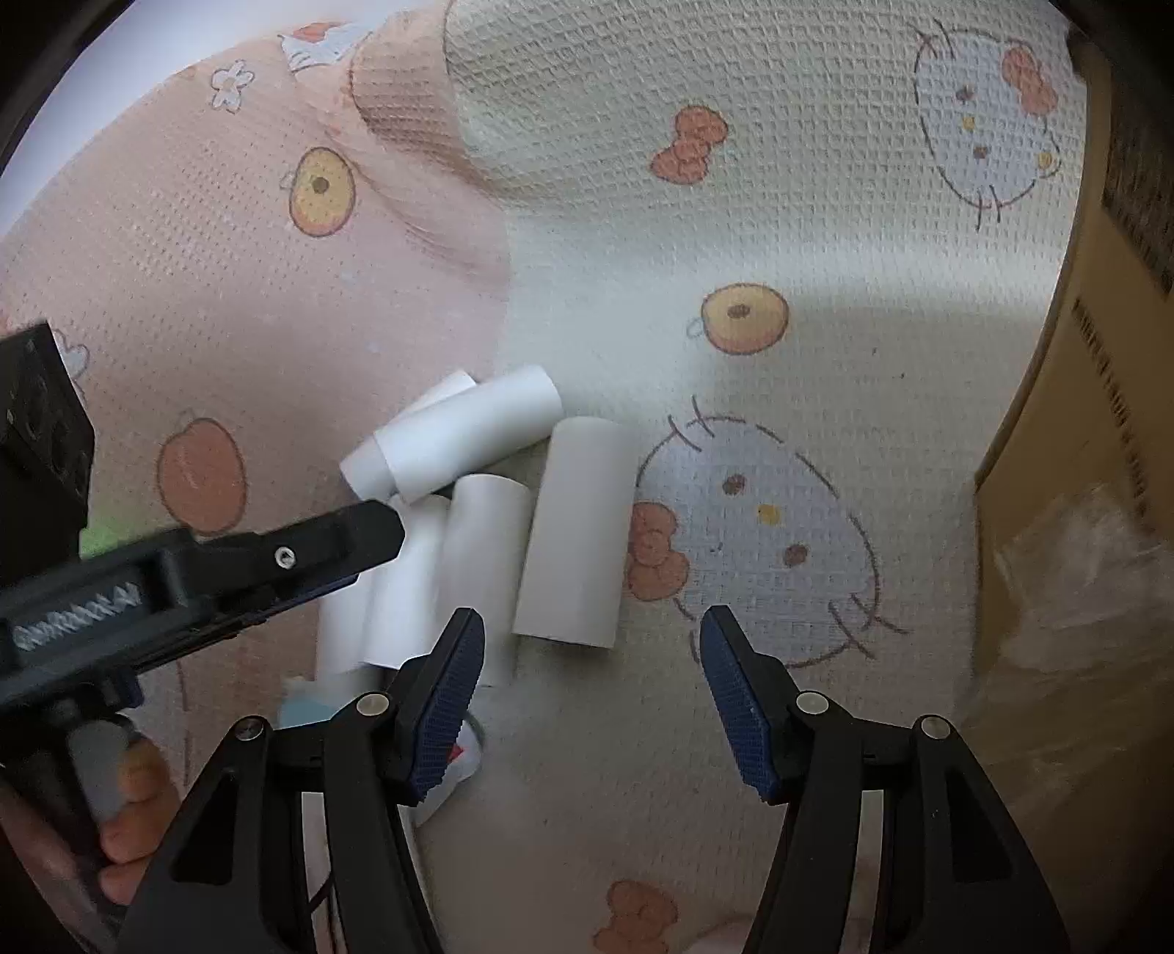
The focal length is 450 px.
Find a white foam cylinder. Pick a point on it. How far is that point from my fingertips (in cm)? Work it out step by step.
Where the fingertips would meet: at (593, 615), depth ≈ 12.9 cm
White foam cylinder: at (572, 577), depth ≈ 20.7 cm
Ahead = object depth − fingertip depth = 20.7 − 12.9 = 7.8 cm
Right of the fingertips ≈ -0.9 cm
Down from the fingertips ≈ 0.4 cm
Straight-line distance = √(ahead² + right² + down²) = √(7.8² + (-0.9)² + 0.4²) = 7.9 cm
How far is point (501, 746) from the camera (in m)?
0.202
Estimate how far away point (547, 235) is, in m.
0.245
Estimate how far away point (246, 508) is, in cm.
22.6
